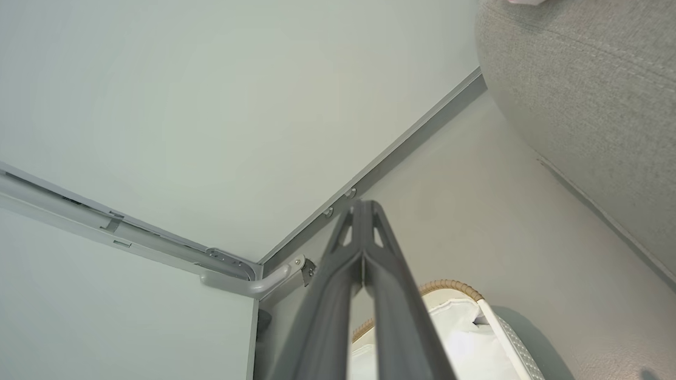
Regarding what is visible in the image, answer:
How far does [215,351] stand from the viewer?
2.321 feet

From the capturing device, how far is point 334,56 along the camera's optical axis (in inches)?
23.29

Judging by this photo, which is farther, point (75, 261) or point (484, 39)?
point (75, 261)

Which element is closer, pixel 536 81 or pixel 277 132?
pixel 536 81

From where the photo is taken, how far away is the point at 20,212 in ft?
1.966

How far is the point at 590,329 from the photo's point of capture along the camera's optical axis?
14.12 inches

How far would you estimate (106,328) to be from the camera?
1.946 feet

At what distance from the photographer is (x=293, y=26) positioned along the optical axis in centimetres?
55.0

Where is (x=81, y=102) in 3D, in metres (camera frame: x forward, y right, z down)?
(0.591, -0.509, -0.173)

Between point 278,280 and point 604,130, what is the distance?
2.559ft

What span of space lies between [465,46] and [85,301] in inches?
36.49

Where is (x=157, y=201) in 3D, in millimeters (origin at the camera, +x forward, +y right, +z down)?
(777, -463, 30)

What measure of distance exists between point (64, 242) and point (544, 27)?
87.8cm

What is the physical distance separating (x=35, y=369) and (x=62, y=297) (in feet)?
0.427

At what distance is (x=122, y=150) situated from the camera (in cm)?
67.1

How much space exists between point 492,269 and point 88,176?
886mm

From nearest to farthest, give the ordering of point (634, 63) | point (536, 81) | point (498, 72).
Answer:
point (634, 63) < point (536, 81) < point (498, 72)

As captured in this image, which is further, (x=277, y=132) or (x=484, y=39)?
(x=277, y=132)

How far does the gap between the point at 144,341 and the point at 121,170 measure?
38.3 centimetres

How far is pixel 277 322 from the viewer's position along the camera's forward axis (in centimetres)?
88.0

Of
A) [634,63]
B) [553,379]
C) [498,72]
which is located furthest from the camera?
[553,379]

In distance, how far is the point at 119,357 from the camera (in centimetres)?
57.8

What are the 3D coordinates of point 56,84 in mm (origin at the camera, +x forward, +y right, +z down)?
(559, -534, -201)
